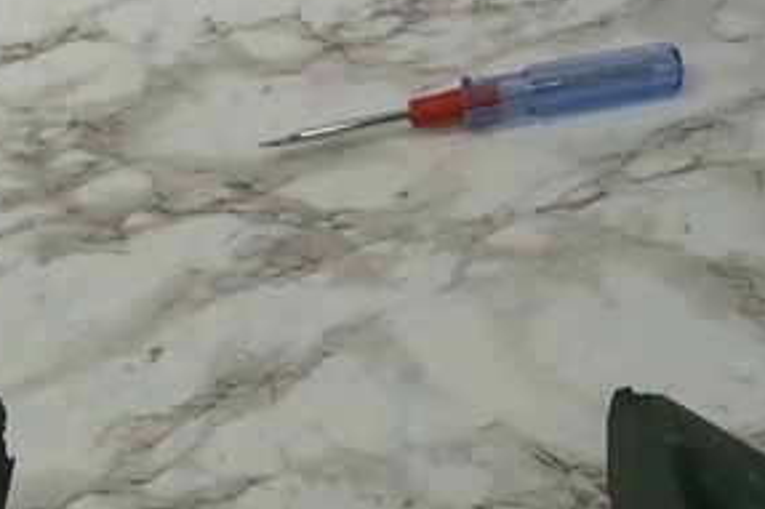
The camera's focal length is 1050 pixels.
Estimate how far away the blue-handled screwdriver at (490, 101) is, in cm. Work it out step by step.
True span ≈ 19.3 cm
Edge pixels: (272, 140), (684, 67)
Span in the image = √((684 − 272)² + (140 − 67)²) = 418 px
Depth = focal length × true span ÷ span in the image = 1050 × 19.3 ÷ 418 = 48.5 cm
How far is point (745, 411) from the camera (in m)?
0.379
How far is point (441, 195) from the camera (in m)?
0.467
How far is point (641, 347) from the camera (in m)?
0.403
